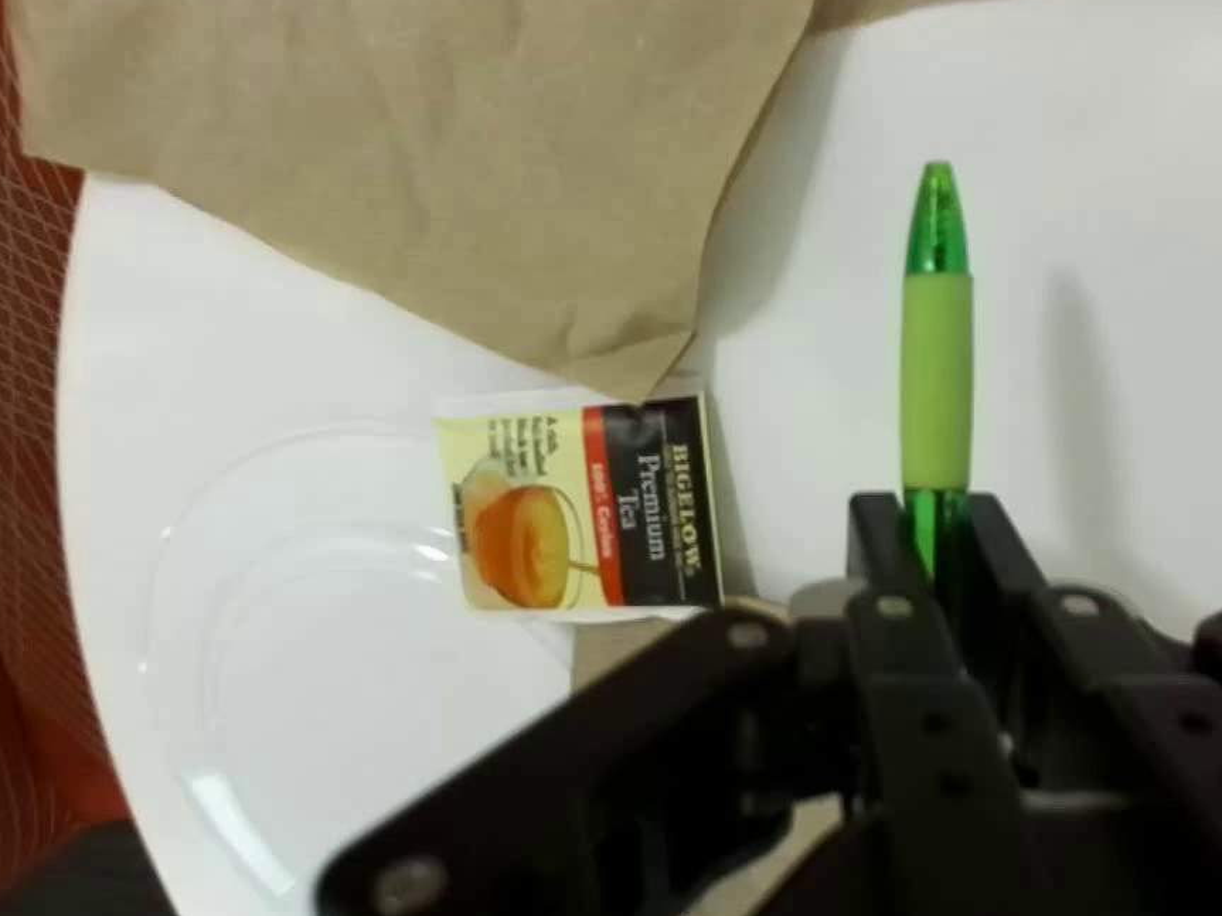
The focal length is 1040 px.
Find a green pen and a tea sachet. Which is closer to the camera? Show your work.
Green pen: pixel (938, 375), depth ≈ 15.7 cm
Tea sachet: pixel (584, 504), depth ≈ 22.9 cm
Comparison: 15.7 < 22.9
Closer to the camera: green pen
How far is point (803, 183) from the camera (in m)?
0.204
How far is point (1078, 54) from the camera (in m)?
0.183
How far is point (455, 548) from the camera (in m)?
0.256
